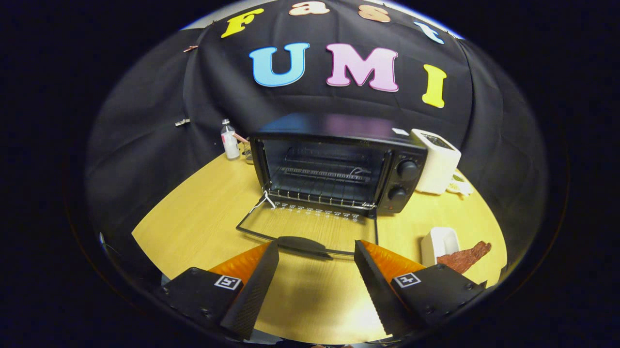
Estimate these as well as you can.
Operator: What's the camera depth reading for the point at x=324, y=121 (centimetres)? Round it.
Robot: 35 cm
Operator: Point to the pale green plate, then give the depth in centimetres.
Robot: I can't see the pale green plate here.
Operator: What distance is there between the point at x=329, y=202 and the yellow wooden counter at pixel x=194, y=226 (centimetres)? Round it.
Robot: 36 cm
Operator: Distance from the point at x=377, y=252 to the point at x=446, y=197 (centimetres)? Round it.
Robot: 45 cm
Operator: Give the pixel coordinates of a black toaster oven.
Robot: x=339, y=165
